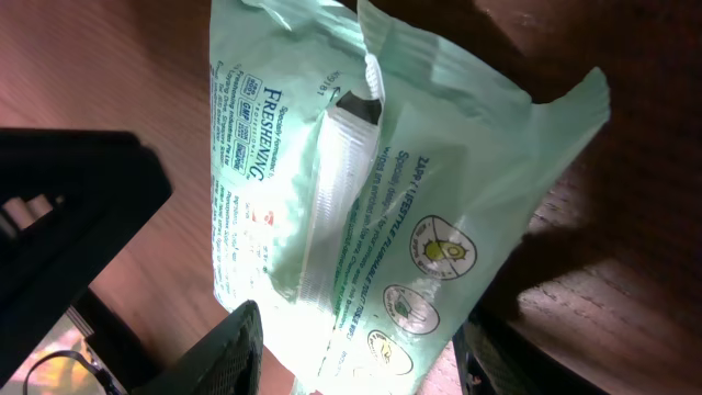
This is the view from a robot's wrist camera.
Estimate the sideways and vertical offset of the green pouch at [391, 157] from the gripper's line of sight. Give it in meters. Right: 0.008 m, then up: 0.051 m.
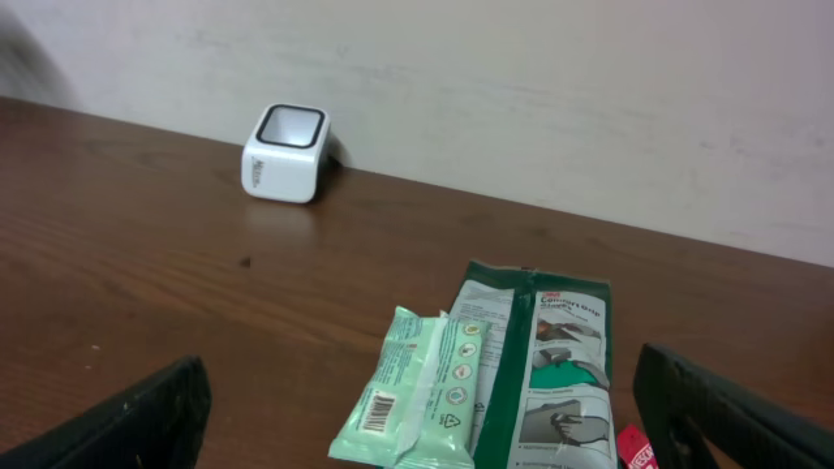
Estimate the sideways and vertical offset of the barcode from the gripper's line of sight. Give it in meters. Left: 0.021 m, then down: 0.135 m.
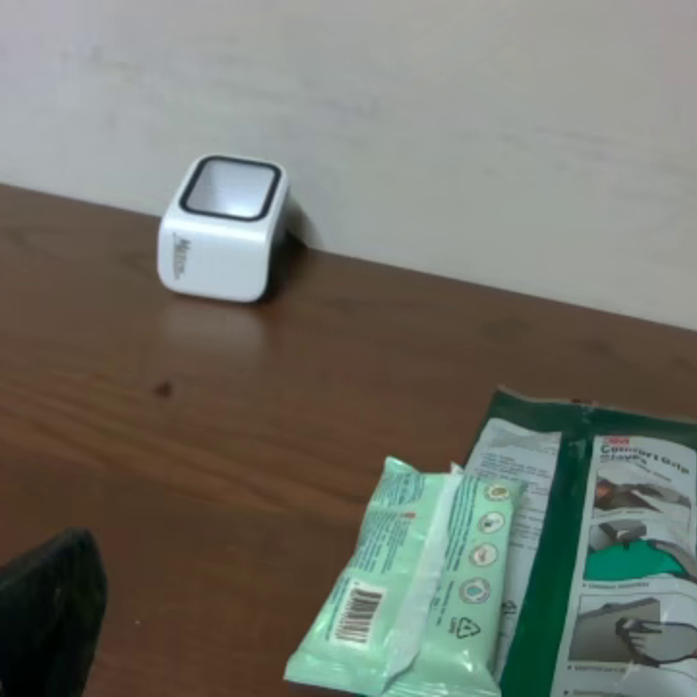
Estimate the sideways and vertical offset of the barcode from the gripper's line of sight. Give it in meters. Left: 0.019 m, then down: 0.137 m.
